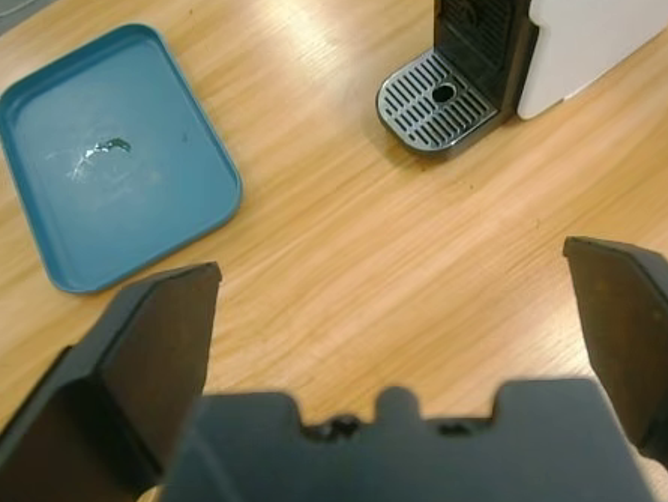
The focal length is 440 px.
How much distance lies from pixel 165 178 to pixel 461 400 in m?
0.308

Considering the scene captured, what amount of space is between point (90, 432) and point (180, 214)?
33.6cm

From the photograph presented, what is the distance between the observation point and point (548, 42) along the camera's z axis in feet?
0.954

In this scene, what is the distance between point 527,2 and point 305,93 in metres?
0.211

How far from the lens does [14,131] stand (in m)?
0.463

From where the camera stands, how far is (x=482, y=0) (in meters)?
0.294

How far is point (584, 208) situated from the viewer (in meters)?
0.333

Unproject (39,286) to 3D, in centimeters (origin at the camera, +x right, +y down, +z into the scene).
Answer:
(-23.9, 3.0, 39.8)

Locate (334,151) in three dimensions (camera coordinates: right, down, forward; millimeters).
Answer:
(1, -85, 395)

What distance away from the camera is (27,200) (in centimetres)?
42.3

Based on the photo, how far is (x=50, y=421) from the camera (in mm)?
71

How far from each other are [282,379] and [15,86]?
380mm

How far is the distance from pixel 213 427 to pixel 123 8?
1.811 ft

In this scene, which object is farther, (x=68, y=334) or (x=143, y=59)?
(x=143, y=59)

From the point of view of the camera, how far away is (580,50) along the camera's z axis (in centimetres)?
31.8

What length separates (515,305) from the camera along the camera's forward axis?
12.46 inches

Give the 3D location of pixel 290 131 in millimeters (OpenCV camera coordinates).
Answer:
(-37, -103, 411)

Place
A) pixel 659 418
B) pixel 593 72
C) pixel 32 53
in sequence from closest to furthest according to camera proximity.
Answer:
pixel 659 418 < pixel 593 72 < pixel 32 53

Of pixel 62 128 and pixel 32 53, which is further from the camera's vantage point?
pixel 32 53

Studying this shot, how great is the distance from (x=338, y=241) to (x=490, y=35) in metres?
0.182

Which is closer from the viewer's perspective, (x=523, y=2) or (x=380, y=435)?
(x=380, y=435)

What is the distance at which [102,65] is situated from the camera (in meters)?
0.474

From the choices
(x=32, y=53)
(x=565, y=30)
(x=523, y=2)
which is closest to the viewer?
(x=523, y=2)
